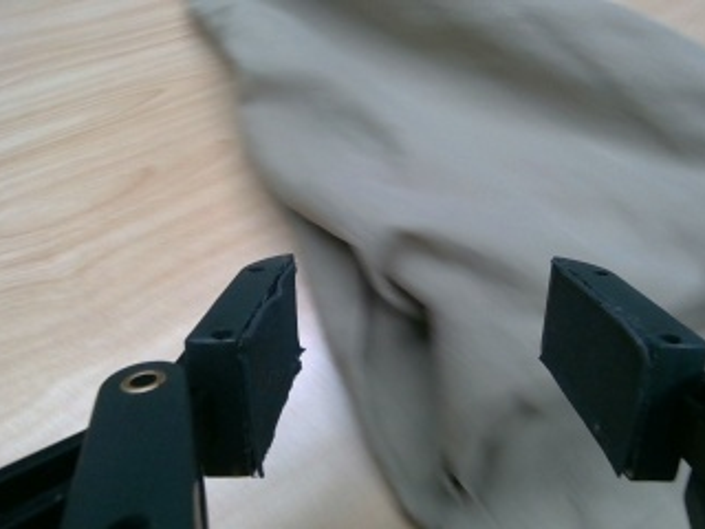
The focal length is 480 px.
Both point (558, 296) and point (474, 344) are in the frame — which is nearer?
point (558, 296)

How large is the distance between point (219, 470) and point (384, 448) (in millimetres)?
100

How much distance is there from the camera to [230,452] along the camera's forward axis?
7.4cm

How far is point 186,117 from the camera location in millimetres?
269

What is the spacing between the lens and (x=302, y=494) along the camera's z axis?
0.517ft

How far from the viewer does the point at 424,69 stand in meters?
0.28

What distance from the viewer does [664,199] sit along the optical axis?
21.9 cm

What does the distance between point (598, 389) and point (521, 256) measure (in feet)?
0.42

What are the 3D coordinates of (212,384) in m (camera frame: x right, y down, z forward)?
(-0.021, 0.018, 0.072)

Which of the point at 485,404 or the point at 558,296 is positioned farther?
the point at 485,404

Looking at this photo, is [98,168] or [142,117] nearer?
[98,168]

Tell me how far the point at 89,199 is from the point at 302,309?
0.12 m

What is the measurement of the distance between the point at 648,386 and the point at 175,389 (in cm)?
6.9

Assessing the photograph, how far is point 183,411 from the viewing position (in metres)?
0.06

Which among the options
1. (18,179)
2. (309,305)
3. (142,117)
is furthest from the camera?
(142,117)

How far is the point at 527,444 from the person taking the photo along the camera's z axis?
163 millimetres

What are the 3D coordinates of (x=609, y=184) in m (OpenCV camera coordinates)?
(0.126, -0.039, 0.228)

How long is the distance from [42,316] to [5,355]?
0.062 ft

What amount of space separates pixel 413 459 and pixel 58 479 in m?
0.12

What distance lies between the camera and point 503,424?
0.540 feet

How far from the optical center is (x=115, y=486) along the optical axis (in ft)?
0.17

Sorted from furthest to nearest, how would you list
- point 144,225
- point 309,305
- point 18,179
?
1. point 18,179
2. point 144,225
3. point 309,305

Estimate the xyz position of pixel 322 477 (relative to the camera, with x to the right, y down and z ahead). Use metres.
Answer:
(-0.010, 0.071, 0.161)
